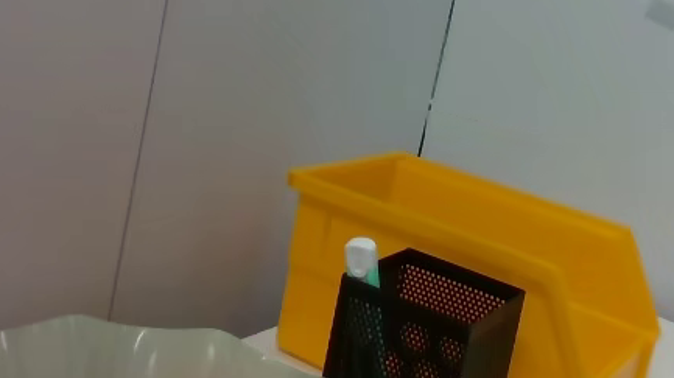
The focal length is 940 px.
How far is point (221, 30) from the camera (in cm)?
60.8
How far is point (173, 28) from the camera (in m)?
0.57
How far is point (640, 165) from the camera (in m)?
0.86
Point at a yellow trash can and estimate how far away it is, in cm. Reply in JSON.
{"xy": [558, 249], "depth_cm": 63.4}
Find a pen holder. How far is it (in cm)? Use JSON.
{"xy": [422, 343], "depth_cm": 43.5}
